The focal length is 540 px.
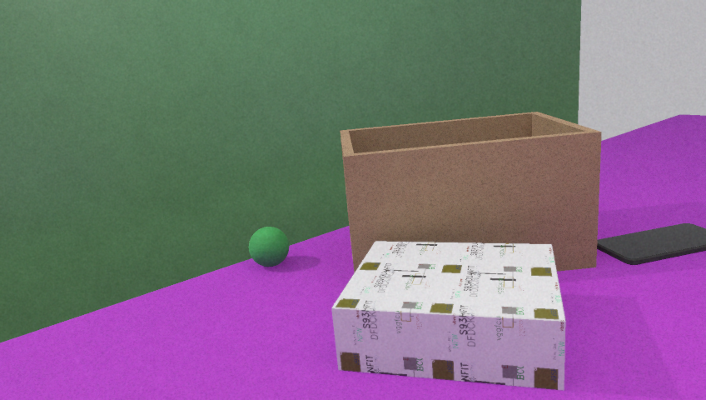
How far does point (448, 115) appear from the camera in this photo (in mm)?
1501

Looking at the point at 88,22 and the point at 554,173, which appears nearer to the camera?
the point at 554,173

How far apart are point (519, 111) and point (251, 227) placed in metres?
0.970

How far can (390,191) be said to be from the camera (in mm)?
630

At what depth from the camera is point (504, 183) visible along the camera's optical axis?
24.95 inches

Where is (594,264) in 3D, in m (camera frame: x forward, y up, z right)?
(0.668, -0.080, 0.299)

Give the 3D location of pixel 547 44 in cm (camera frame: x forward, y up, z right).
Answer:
(172.9, 50.0, 62.5)

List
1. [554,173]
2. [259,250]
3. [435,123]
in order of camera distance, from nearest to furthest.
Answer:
[554,173] < [259,250] < [435,123]

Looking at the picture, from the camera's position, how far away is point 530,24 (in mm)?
1659

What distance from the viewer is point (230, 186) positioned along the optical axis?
1130 millimetres

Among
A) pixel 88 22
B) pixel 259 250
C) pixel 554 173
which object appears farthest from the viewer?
pixel 88 22

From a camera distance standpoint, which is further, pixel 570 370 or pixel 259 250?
pixel 259 250

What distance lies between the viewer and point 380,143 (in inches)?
31.66

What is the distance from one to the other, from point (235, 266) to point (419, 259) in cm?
31.7

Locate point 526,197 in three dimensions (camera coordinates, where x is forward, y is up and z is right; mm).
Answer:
(640, 2, 207)

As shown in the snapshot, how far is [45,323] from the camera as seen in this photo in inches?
37.58

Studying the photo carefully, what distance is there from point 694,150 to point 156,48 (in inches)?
45.33

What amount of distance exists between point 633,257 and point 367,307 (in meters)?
0.384

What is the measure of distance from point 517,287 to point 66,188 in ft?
2.612

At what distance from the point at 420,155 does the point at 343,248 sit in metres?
0.243

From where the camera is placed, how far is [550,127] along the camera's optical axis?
73.7 centimetres

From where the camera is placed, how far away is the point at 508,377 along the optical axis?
45.9 cm

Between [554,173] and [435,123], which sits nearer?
[554,173]
